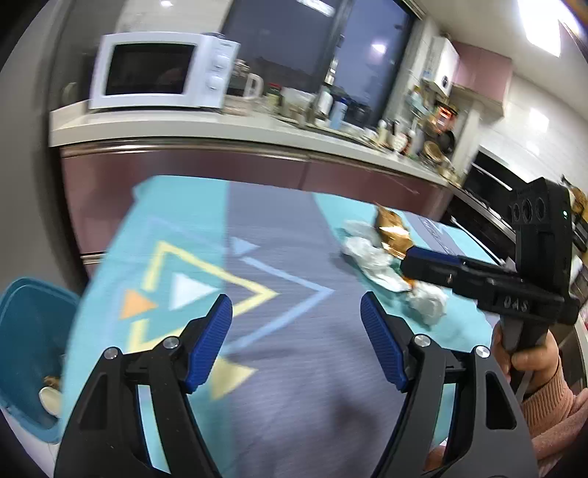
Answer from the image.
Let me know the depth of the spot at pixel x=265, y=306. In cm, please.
roughly 20.5 centimeters
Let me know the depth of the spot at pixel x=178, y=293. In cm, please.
roughly 18.1 centimeters
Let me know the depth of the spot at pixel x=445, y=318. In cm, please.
roughly 25.8 centimeters
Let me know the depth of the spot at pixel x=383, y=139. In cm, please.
roughly 158.6 centimeters
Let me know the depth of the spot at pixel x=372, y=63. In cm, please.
roughly 127.7 centimeters
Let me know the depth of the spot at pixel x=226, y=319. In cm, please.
roughly 10.7 centimeters
